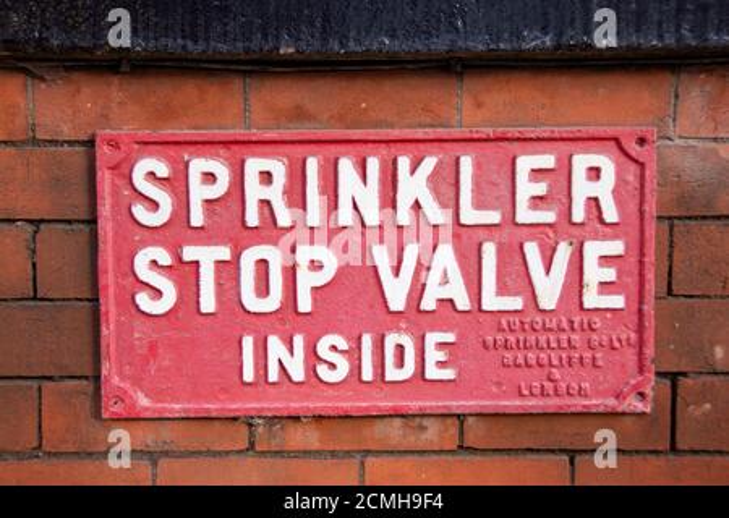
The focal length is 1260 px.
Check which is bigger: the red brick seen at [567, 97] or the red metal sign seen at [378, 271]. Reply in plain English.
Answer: That's the red metal sign.
